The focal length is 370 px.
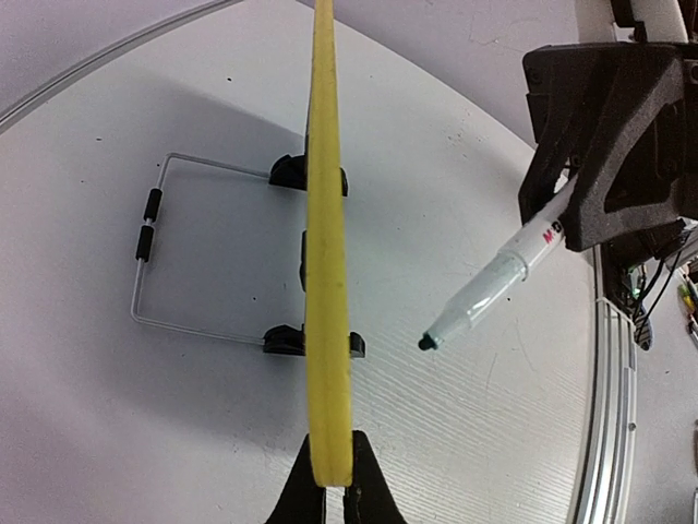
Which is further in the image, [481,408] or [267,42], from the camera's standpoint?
[267,42]

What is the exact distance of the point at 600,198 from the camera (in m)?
0.084

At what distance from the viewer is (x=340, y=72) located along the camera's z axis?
0.478 m

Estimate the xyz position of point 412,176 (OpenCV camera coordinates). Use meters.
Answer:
(0.084, -0.090, 0.415)

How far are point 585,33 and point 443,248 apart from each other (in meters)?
0.270

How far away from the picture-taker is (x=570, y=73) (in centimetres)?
10.8

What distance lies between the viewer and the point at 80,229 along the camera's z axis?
0.247 m

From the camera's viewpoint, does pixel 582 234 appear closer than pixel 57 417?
Yes

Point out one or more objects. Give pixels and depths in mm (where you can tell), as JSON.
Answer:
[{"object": "thin wire stand", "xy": [144, 255]}, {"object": "green marker", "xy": [497, 286], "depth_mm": 78}]

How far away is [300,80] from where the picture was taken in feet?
1.431

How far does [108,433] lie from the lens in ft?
0.623

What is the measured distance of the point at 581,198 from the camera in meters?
0.081

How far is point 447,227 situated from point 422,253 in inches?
2.21

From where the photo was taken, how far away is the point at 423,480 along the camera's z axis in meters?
0.247

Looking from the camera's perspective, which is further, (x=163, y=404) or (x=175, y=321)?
(x=175, y=321)

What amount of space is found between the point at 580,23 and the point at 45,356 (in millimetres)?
366

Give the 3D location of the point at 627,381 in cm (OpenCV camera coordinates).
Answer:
(37.9, 16.6, 36.8)

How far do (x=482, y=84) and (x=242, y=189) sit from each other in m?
0.489
